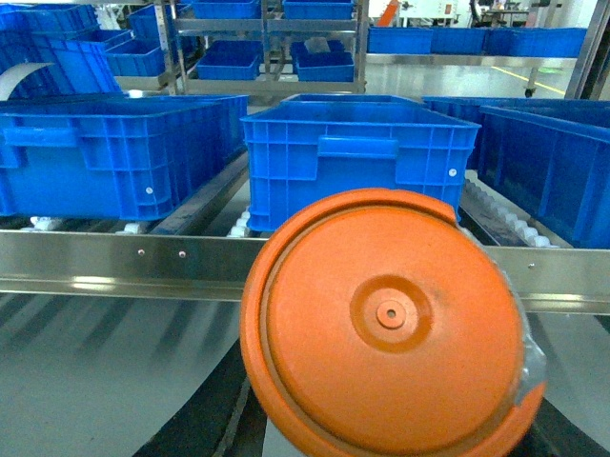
**Along the optical axis, what's the offset from the spot at (344, 325) to the spot at (527, 274)? Roughly is fine. Don't use digits.**
Four hundred sixty-eight millimetres.

**Tell me the distance between the camera and the crates at (357, 153). Roughly is fine. Don't use digits.**
Four hundred ninety-five millimetres.

**Does the camera see the spot at (566, 154) at a greater distance than the spot at (243, 369)? Answer yes or no.**
Yes.

**From where this photo was taken, how far away is the spot at (206, 108)? Roughly is fine. Don't use digits.**
Seven hundred ninety-eight millimetres.

**Given the spot at (505, 436) and the spot at (105, 132), return the one farther from the camera.**
The spot at (105, 132).

